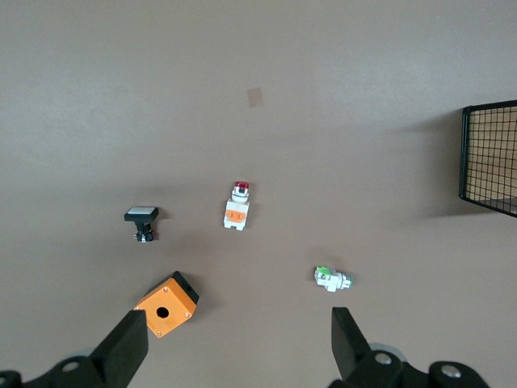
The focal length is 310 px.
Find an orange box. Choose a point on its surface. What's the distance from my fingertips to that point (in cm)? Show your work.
Where the fingertips would meet: pixel (241, 316), depth ≈ 16.4 cm
Orange box: pixel (170, 303), depth ≈ 53.6 cm
Forward = object depth - fingertip depth = 53.6 - 16.4 = 37.2 cm
Right of the fingertips ≈ -14.6 cm
Down from the fingertips ≈ 12.0 cm
Straight-line distance = √(forward² + right² + down²) = √(37.2² + (-14.6)² + 12.0²) = 41.7 cm
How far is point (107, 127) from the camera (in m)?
0.53
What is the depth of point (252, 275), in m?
0.59
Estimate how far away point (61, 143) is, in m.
0.54
